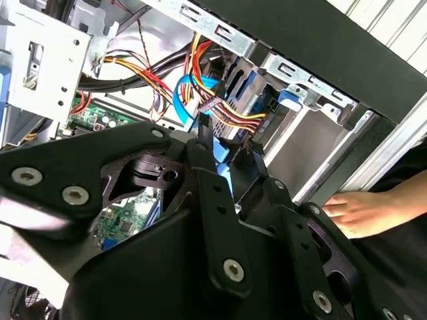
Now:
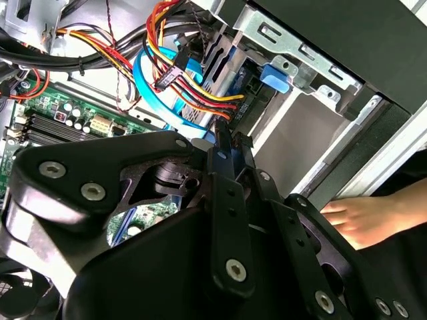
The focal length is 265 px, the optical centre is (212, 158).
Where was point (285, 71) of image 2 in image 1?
[298, 94]
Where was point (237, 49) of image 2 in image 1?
[257, 75]
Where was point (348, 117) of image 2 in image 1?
[347, 128]
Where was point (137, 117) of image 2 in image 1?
[163, 125]
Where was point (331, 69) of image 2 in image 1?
[333, 93]
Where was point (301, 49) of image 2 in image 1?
[310, 79]
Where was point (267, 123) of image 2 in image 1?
[283, 133]
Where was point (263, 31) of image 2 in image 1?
[282, 68]
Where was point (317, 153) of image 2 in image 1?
[322, 156]
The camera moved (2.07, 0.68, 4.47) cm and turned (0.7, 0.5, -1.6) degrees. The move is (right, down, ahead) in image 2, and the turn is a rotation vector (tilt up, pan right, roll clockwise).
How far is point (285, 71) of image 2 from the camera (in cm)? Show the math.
Match in image 1: (298, 94)
Lens distortion: small
With the camera's turn undone = (298, 94) rotated by (-0.7, -0.5, 1.6) degrees = (297, 100)
Disparity in y = 100 - 71 = 29 px
Pixels from centre = 100 - 158 = -58 px
Depth = (focal length × move down - pixels from centre × move ahead) / disparity = (265 × 0.68 - (-58) × 4.47) / 29 = (180.2 - (-259.26)) / 29 = 439.46 / 29 = 15.2 cm
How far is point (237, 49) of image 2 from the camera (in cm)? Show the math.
Match in image 1: (257, 75)
Lens distortion: small
With the camera's turn undone = (257, 75) rotated by (-0.7, -0.5, 1.6) degrees = (257, 80)
Disparity in y = 80 - 49 = 31 px
Pixels from centre = 80 - 158 = -78 px
Depth = (focal length × move down - pixels from centre × move ahead) / disparity = (265 × 0.68 - (-78) × 4.47) / 31 = (180.2 - (-348.66)) / 31 = 528.86 / 31 = 17.1 cm
